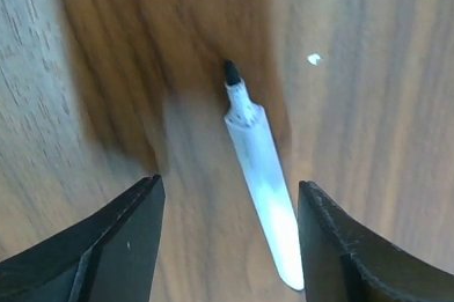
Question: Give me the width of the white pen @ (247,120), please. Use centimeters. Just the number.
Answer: 1.2

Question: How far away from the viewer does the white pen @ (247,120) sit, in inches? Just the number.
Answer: 5.6

